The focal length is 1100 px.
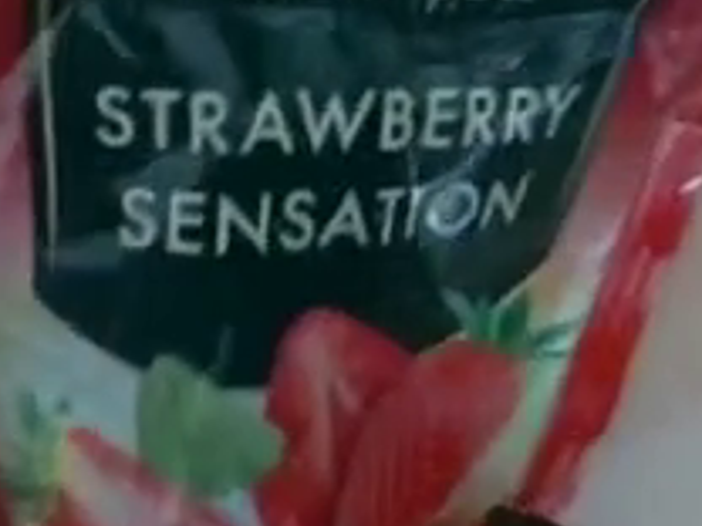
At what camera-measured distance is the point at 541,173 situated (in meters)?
0.07

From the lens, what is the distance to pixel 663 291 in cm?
7.7

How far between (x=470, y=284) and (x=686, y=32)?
19 mm

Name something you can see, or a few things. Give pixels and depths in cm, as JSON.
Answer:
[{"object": "red tea sachet", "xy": [318, 305], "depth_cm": 6.9}]

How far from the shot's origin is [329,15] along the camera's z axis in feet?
0.20

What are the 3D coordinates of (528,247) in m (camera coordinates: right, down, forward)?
(0.011, -0.001, 0.072)

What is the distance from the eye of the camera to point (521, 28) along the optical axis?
65 mm

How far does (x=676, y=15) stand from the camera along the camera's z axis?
68 mm

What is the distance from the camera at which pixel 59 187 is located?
0.06 meters

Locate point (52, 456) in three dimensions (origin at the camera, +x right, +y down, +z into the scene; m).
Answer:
(-0.020, 0.013, 0.072)

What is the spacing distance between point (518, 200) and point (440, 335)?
10 mm

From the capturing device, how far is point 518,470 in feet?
0.27

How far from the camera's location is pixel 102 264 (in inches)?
2.55

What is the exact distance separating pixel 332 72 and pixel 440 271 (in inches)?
0.59
